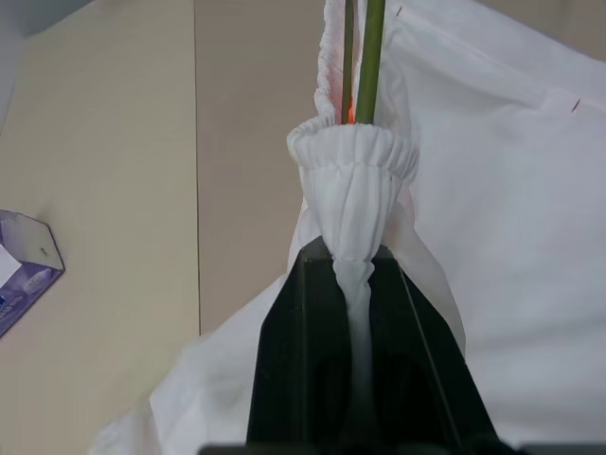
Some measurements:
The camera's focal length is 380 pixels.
In camera coordinates, the surface at column 595, row 295 has a depth of 21.5 centimetres.
The surface at column 509, row 160 has a depth from the camera of 26.3 centimetres.
The surface at column 547, row 39 sits 26.4 centimetres from the camera.
The camera's distance to the surface at column 512, row 276 comes out to 23.5 centimetres.
Relative to the camera, the surface at column 494, row 74 sits at a depth of 26.2 centimetres.
From the viewpoint of this photo, the surface at column 69, row 203 is 44.8 centimetres away.
